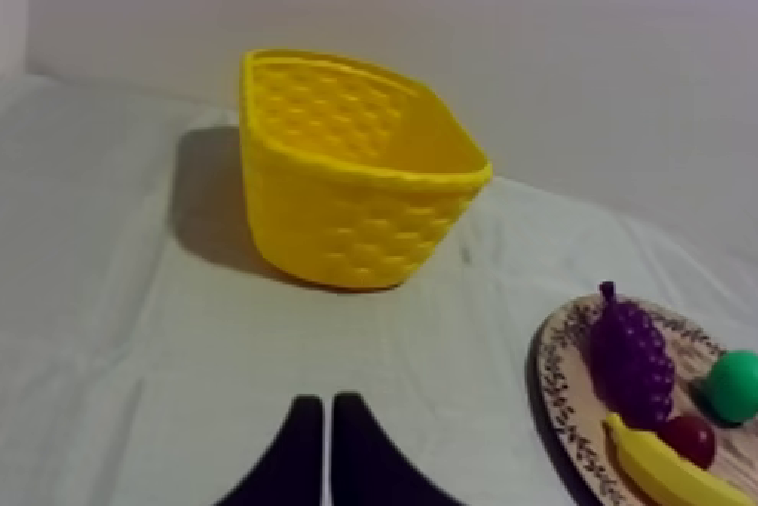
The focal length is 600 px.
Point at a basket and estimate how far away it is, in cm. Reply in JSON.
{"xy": [354, 170], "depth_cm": 37.5}
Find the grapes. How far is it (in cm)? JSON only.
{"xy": [633, 354], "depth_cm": 41.5}
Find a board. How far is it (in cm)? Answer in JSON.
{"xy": [562, 402], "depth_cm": 40.6}
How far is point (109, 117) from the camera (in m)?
0.587
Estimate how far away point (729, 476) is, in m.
0.391
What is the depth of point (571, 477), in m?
0.364
